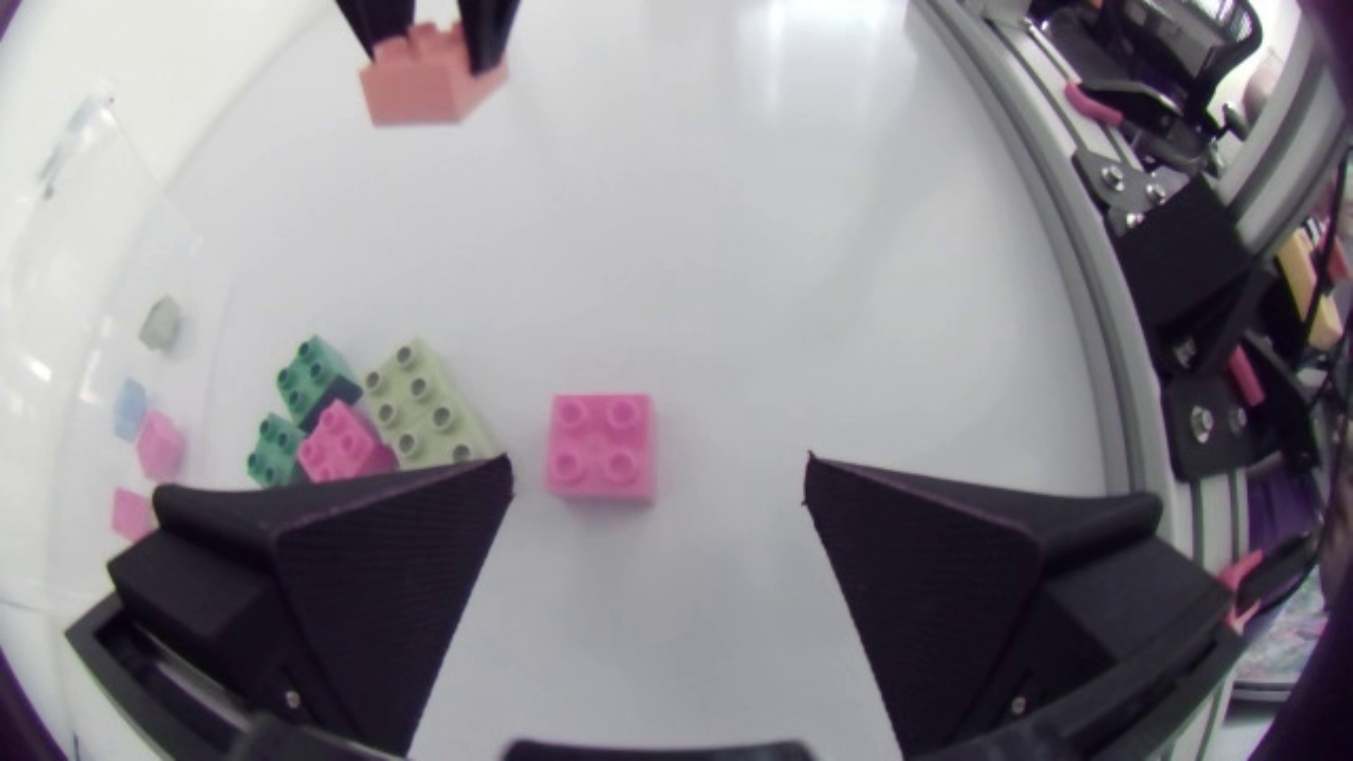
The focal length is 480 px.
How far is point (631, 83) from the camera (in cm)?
25.3
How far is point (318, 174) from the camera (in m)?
0.263
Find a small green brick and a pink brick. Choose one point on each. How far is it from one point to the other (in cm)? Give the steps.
Small green brick: pixel (434, 434), depth: about 14.6 cm
Pink brick: pixel (599, 466), depth: about 13.7 cm
Offset in the image plane: about 5.7 cm
Depth offset = 14.6 - 13.7 = 0.9 cm
Distance = sqrt(offset in the image plane^2 + depth offset^2) = sqrt(5.7^2 + 0.9^2) = 5.8 cm
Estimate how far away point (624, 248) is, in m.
0.195
